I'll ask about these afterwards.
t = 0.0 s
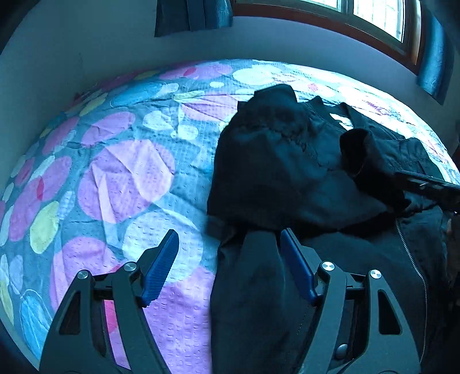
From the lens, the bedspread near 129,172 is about 22 cm away.
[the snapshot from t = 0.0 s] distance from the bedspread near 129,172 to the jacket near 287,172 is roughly 20 cm
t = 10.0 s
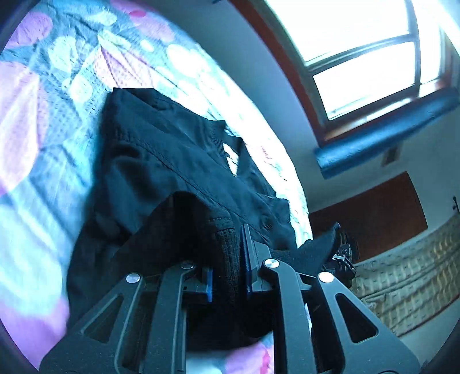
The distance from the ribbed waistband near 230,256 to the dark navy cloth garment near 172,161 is 15 cm.
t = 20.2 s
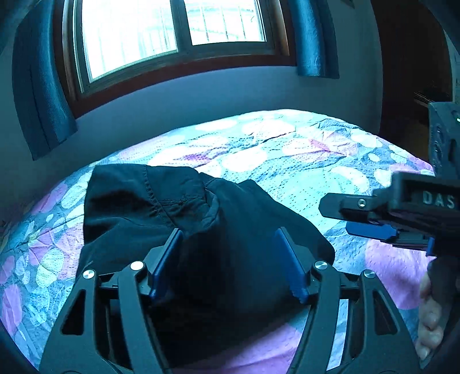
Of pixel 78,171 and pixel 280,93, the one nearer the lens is pixel 78,171.
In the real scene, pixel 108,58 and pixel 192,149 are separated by 76 cm, point to point.
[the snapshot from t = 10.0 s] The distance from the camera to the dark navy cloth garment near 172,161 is 20 cm.
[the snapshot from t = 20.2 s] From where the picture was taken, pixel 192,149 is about 44 cm away.
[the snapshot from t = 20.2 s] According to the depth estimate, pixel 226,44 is 70 cm from the camera.
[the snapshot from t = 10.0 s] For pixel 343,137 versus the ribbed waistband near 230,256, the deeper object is pixel 343,137.
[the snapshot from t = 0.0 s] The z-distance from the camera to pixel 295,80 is 41 cm.
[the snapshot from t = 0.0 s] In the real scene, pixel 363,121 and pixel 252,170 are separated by 33 cm, point to point.
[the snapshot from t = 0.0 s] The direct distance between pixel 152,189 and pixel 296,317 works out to 20 cm.
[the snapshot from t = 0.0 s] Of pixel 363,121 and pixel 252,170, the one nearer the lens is pixel 252,170.
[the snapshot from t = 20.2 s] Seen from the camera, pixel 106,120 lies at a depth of 59 cm.
